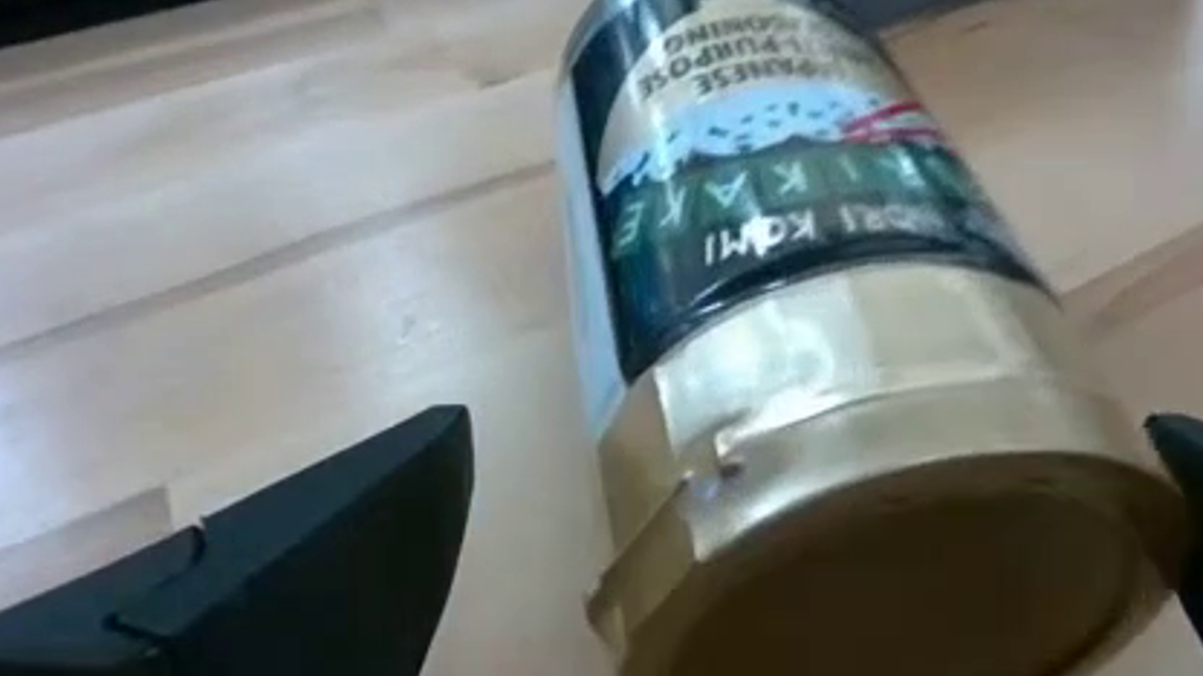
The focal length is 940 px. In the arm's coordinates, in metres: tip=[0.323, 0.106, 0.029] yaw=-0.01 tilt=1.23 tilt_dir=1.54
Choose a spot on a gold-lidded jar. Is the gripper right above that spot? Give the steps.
Gold-lidded jar: at (900, 527)
Spot straight below the gripper: (812, 449)
Error right in the picture ≈ 0.003 m
Error up in the picture ≈ -0.025 m
Picture right, in the arm's axes = (cos(yaw), sin(yaw)) = (cos(-0.01), sin(-0.01)) = (1.000, -0.010)
Picture up, in the arm's axes = (-sin(yaw), cos(yaw)) = (0.010, 1.000)
Move = error right · picture right + error up · picture up = 0.003 · (1.000, -0.010) + (-0.025) · (0.010, 1.000) = (0.003, -0.025) m
Target = tip + move = (0.323, 0.106) + (0.003, -0.025) = (0.326, 0.081) m
Length of the move = √(0.003² + (-0.025)²) = 0.025 m
Lined up (within 0.02 m)? 0.025 ≥ 0.02, so no
